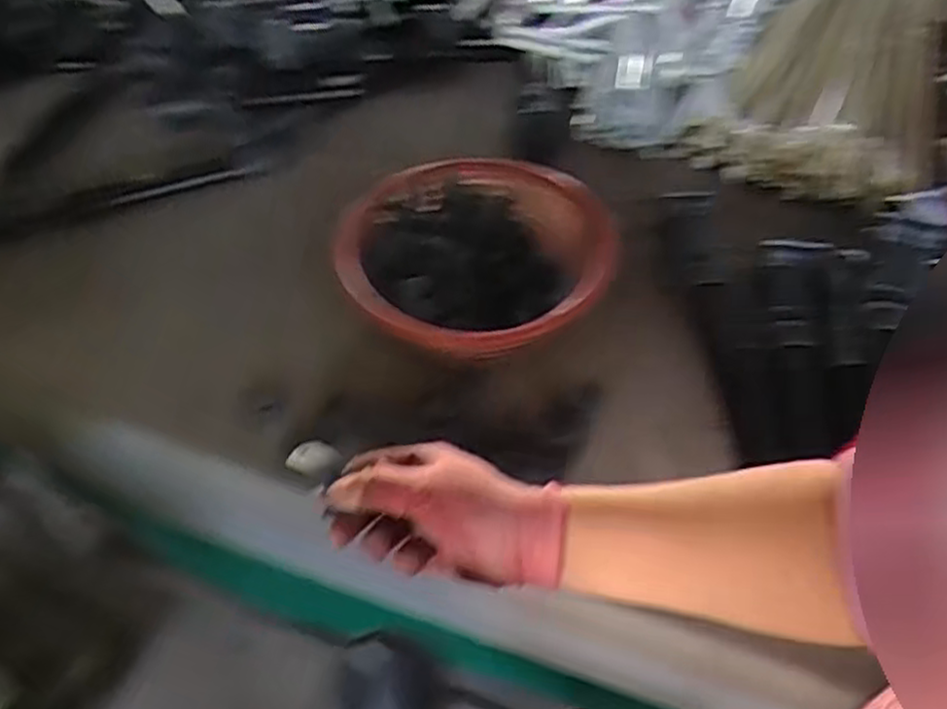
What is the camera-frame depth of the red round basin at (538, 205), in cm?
86.2
